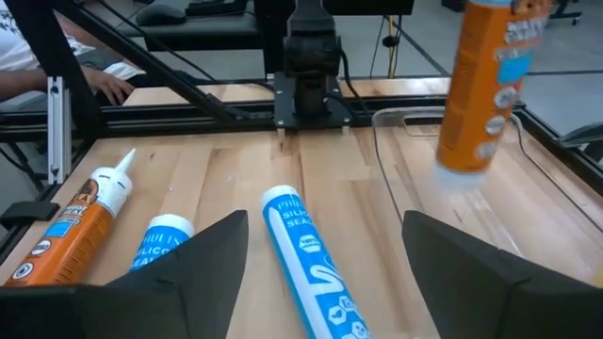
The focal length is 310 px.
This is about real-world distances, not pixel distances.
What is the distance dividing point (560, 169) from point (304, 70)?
39.9 cm

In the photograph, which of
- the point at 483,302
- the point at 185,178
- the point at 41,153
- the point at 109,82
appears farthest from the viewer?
the point at 109,82

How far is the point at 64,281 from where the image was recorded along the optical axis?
28.1 centimetres

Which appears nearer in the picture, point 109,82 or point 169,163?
point 169,163

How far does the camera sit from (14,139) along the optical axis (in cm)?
49.2

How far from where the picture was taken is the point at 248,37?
0.756 meters

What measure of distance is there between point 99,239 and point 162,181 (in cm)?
11.6

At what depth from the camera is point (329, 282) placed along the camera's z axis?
259mm

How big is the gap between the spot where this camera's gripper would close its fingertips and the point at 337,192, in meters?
0.300

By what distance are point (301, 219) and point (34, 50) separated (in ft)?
1.396

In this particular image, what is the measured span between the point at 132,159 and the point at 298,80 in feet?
0.924

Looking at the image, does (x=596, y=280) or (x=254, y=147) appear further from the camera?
(x=254, y=147)

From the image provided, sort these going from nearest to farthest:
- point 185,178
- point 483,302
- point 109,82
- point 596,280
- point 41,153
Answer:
point 483,302, point 596,280, point 185,178, point 41,153, point 109,82

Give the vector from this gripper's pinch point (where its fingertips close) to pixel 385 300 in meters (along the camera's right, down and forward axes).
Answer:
(0.073, 0.107, 0.185)

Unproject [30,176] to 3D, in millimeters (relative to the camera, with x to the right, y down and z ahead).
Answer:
(-400, 8, 449)

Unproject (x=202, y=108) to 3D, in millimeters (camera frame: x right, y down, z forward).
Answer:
(-154, -99, 483)

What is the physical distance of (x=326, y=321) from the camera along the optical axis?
23.8 centimetres

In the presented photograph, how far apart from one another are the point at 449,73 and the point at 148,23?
2.589m

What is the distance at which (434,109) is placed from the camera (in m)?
0.547

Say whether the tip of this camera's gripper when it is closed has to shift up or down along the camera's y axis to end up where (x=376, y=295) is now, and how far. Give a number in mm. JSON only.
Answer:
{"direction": "down", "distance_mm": 103}

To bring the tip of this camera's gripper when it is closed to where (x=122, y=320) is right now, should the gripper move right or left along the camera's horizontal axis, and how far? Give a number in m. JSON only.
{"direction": "left", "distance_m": 0.034}

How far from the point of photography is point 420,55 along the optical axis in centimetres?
309.3

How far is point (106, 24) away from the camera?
0.400m

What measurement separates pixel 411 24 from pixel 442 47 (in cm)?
85.4

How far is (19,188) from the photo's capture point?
1.414 feet

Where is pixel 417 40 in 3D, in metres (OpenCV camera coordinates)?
(1.325, -1.466, 3.382)

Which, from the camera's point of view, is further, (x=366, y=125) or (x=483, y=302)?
(x=366, y=125)
